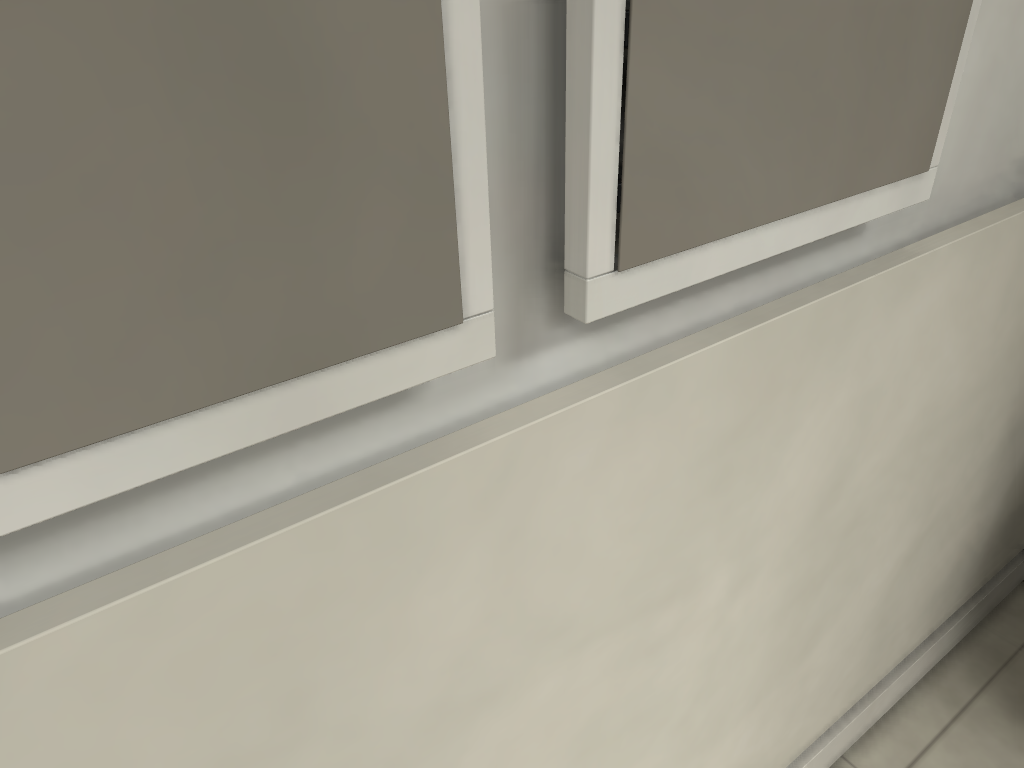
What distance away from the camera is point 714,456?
0.778m

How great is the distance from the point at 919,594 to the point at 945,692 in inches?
15.41

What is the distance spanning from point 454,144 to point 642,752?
85.9cm

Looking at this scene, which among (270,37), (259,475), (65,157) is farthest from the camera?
(259,475)

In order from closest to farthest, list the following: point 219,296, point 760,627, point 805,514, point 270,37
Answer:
1. point 270,37
2. point 219,296
3. point 805,514
4. point 760,627

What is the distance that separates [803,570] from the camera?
3.477ft

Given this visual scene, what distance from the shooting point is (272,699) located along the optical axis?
1.773 ft

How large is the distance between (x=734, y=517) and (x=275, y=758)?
1.820ft

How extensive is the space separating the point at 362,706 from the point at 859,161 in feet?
2.296

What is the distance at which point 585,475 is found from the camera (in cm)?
65.7

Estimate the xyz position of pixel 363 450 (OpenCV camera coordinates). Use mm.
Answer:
(-123, 55, 598)

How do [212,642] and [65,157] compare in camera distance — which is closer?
[65,157]

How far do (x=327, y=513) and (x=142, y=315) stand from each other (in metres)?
0.183

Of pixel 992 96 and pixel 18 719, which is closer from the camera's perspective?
pixel 18 719

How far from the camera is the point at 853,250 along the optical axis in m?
0.935

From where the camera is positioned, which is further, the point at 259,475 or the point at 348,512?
the point at 259,475

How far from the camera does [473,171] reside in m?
0.479

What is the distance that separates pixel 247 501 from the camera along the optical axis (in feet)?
1.813

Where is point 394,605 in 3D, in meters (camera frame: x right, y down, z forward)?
(-0.094, 0.176, 0.577)

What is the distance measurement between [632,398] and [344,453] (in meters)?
0.256

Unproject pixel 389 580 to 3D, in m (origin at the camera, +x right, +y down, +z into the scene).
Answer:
(-0.095, 0.152, 0.563)

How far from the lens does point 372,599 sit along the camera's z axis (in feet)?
1.837

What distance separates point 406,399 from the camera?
1.979 feet
